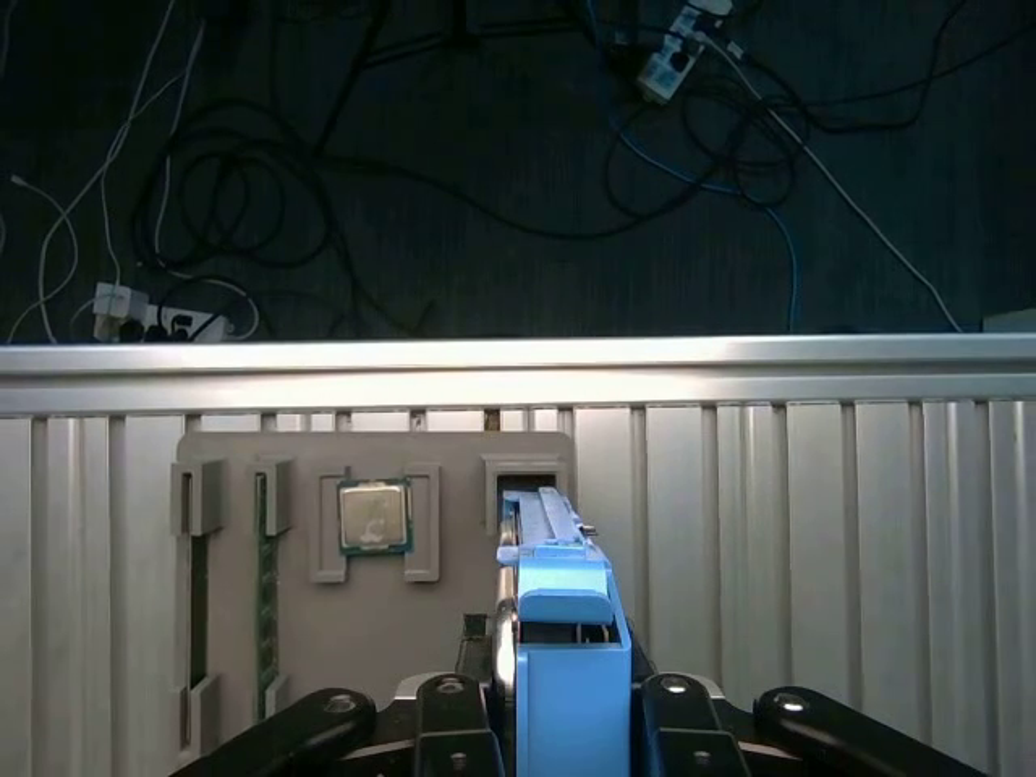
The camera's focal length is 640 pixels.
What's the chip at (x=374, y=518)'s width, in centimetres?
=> Something like 3.4 cm.
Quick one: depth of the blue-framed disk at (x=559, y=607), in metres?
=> The depth is 0.121 m.
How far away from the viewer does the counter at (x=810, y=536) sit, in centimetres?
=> Approximately 35.2 cm.
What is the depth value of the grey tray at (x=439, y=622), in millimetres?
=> I'd estimate 332 mm.
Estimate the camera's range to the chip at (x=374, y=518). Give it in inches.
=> 12.7 in from the camera.
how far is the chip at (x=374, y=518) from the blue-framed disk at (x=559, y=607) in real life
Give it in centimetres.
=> I get 21.8 cm.
